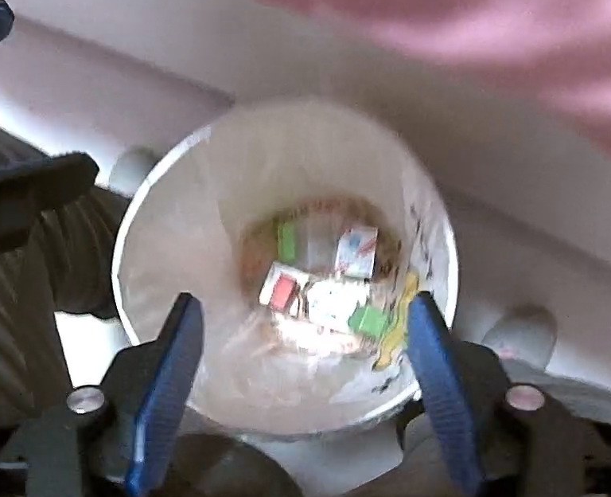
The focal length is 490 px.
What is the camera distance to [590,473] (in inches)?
2.66

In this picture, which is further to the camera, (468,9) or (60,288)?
(60,288)

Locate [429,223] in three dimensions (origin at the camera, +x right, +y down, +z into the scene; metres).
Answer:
(0.095, -0.018, 0.369)

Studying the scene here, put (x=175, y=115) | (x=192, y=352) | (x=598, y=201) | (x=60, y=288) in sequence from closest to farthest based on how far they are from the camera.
1. (x=192, y=352)
2. (x=60, y=288)
3. (x=598, y=201)
4. (x=175, y=115)

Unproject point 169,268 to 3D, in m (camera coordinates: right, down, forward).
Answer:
(-0.123, 0.020, 0.432)

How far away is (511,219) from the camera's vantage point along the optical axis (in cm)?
56.5

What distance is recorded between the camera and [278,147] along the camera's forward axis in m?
0.421

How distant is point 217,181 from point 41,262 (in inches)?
6.54

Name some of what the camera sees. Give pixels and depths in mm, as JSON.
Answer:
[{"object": "white bin", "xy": [182, 177], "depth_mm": 377}]

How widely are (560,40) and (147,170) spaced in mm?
604

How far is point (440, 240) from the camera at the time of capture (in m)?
0.346

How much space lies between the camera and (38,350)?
301 millimetres

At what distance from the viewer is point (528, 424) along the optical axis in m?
0.072

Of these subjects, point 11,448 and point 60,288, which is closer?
point 11,448

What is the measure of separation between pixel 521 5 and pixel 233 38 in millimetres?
527

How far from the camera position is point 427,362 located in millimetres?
104

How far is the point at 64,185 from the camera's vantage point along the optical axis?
11.6 cm

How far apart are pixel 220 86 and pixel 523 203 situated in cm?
41.4
